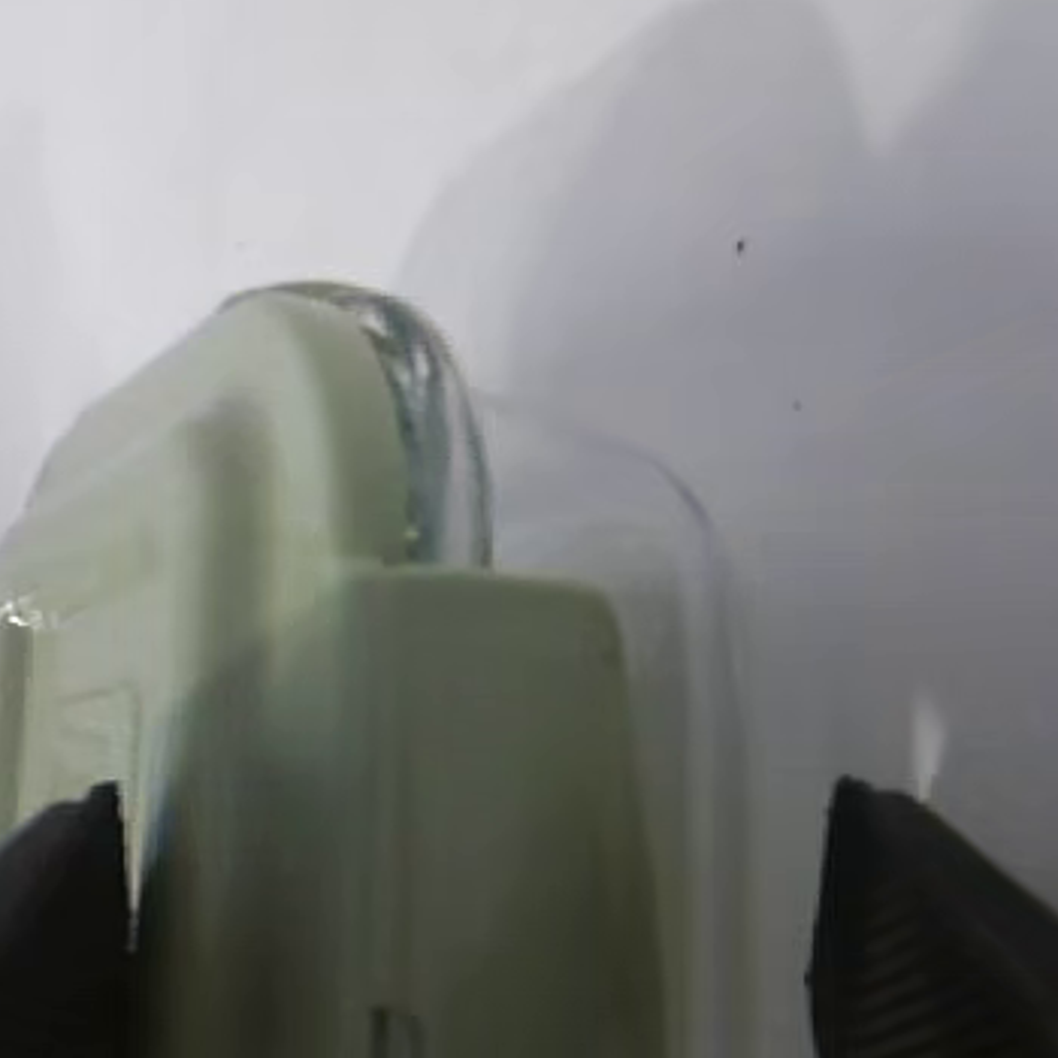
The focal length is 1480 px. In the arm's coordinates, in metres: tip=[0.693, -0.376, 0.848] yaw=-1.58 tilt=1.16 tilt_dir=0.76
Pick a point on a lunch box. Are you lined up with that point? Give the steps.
Lunch box: at (388, 905)
Spot straight below the gripper: (470, 884)
Gap right in the image ~ 0.009 m, after correcting for the viewing angle (in raw pixels, the point is left of the landing spot)
Gap up in the image ~ -0.002 m
Image right, in the arm's axes = (cos(yaw), sin(yaw)) = (cos(-1.58), sin(-1.58)) = (-0.009, -1.000)
Image up, in the arm's axes = (-sin(yaw), cos(yaw)) = (1.000, -0.009)
Move = gap right * image right + gap up * image up = 0.009 * (-0.009, -1.000) + (-0.002) * (1.000, -0.009) = (-0.002, -0.009) m
Goal = tip + move = (0.693, -0.376) + (-0.002, -0.009) = (0.691, -0.385) m
Length of the move = sqrt((-0.002)**2 + (-0.009)**2) = 0.009 m
Lined up (within 0.02 m)? 0.009 < 0.02, so yes
